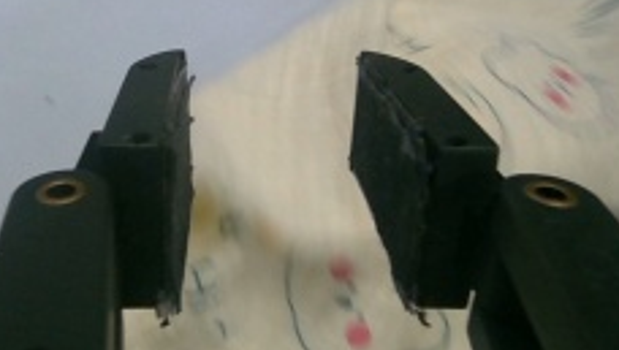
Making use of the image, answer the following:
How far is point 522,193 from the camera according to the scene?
0.080m

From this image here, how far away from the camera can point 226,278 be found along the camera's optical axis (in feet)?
0.643

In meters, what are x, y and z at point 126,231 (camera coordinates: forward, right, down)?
(0.081, -0.026, 0.008)

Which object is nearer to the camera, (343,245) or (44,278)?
(44,278)

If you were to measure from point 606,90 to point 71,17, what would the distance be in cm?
24.3

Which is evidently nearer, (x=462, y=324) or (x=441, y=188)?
(x=441, y=188)

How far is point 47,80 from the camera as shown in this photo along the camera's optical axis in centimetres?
20.8

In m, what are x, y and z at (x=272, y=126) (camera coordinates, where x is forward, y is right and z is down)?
(0.228, -0.015, -0.019)

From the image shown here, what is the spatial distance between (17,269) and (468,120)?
6.4cm

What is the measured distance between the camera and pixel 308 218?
0.705 ft

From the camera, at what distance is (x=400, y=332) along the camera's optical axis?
8.10 inches

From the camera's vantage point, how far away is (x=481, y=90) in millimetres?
267

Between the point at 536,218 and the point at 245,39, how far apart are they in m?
0.187

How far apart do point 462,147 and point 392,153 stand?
1.6 centimetres

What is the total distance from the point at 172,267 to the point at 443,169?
0.041 m

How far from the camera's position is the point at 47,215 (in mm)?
69

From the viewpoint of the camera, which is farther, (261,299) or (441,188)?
(261,299)

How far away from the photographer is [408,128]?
9.1cm

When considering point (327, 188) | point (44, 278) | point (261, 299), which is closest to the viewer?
point (44, 278)

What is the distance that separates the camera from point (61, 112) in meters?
0.204

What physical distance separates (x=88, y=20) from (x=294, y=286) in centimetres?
13.1

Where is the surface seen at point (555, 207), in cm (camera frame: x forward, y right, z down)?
(7.7, 3.0, 0.4)

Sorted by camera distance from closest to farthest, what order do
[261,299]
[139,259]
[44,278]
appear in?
[44,278], [139,259], [261,299]
